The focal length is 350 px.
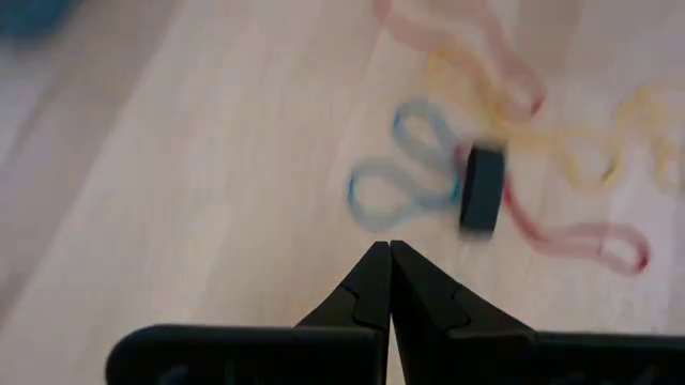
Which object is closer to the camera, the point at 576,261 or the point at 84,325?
the point at 84,325

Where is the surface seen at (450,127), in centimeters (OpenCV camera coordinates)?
(7.3, -4.8, 24.2)

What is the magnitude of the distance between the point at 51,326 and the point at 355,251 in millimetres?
177

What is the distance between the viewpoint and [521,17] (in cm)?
26.9

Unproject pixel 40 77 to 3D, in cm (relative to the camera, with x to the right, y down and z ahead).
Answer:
(-20.1, -7.8, 22.6)

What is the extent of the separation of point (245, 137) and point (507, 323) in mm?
202

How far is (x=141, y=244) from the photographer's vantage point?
0.21 m

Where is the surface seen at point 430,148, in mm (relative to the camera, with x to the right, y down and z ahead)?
(58, -33, 237)

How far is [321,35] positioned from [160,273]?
19.3 cm

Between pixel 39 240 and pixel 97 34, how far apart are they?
0.466 ft

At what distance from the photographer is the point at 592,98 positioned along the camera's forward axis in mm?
257

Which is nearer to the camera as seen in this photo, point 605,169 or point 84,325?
point 84,325

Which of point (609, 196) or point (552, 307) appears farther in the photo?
point (609, 196)

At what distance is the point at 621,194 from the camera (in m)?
0.24

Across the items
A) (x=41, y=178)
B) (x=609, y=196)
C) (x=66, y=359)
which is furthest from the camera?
(x=609, y=196)

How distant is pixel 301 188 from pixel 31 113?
180 millimetres

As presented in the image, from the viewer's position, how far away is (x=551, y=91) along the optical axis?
256 mm

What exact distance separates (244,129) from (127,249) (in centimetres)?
10.2

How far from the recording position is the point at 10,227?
0.20 meters

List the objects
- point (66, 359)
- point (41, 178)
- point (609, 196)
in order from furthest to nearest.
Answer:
point (609, 196)
point (41, 178)
point (66, 359)

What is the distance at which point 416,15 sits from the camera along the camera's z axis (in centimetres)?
26.2

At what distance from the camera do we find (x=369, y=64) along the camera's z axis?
0.25m

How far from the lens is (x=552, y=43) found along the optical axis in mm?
266
